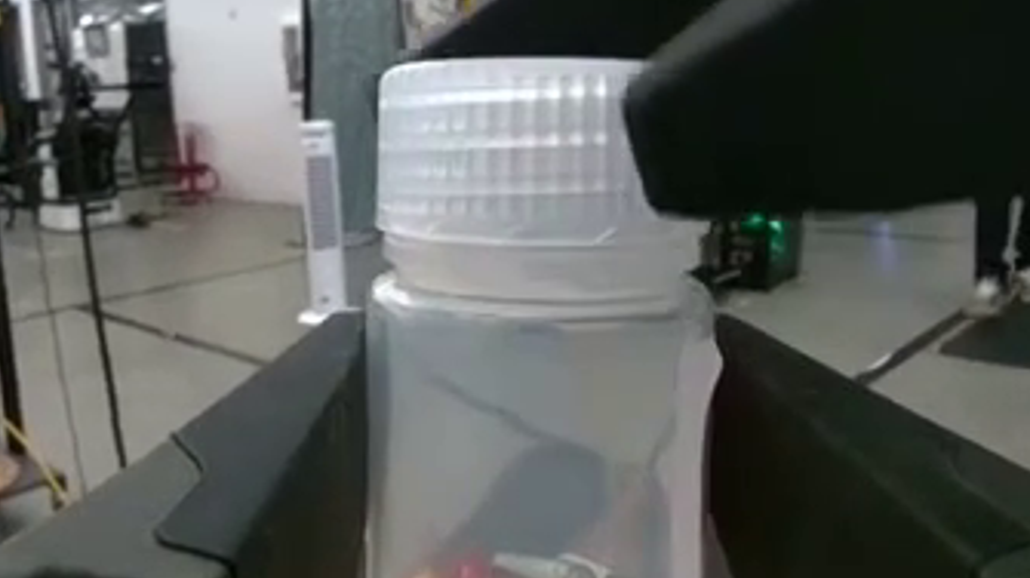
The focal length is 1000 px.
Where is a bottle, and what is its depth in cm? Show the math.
Pixel: (539, 318)
Opposite edges: (369, 396), (707, 400)
Size in pixels = sqrt((707 - 369)^2 + (400 - 396)^2) = 338 px
Real size: about 3.1 cm
Depth = focal length * real size / size in pixels = 1000 * 3.1 / 338 = 9.2 cm
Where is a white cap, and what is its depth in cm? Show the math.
Pixel: (505, 152)
Opposite edges: (379, 178), (637, 178)
Size in pixels = 637 - 379 = 258 px
Real size: about 2.4 cm
Depth = focal length * real size / size in pixels = 1000 * 2.4 / 258 = 9.3 cm
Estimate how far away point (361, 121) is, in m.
5.201
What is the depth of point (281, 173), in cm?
588.8
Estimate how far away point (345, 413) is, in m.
0.089
